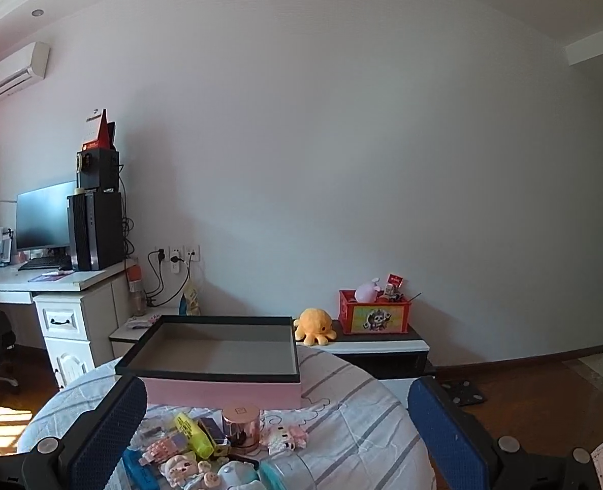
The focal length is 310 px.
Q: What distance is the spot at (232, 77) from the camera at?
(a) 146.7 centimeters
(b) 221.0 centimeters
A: (a) 146.7 centimeters
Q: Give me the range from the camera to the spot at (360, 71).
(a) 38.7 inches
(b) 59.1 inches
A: (b) 59.1 inches
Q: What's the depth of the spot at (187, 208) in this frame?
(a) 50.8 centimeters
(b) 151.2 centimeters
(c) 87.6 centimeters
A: (b) 151.2 centimeters
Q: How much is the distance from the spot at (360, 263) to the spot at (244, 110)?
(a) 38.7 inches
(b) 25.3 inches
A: (a) 38.7 inches
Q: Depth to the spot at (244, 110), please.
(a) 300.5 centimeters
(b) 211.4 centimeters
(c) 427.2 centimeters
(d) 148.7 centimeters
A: (d) 148.7 centimeters
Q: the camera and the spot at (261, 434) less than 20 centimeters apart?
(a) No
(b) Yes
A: (a) No
